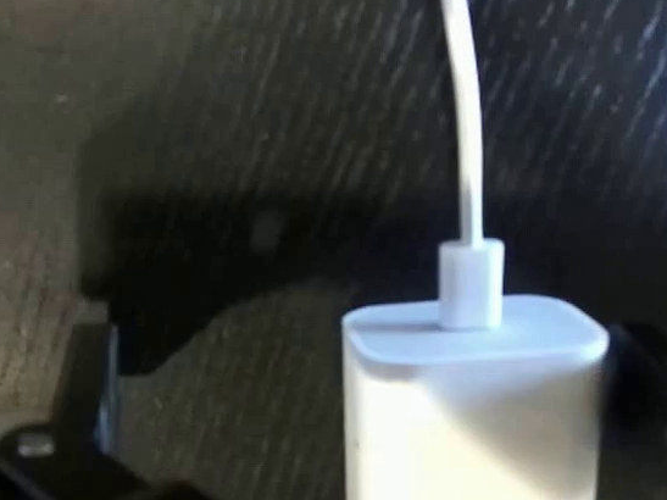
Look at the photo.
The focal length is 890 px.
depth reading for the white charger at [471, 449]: 0.154 m.
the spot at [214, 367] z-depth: 0.171 m.
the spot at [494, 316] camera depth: 0.161 m.
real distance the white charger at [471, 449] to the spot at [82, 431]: 0.068 m.
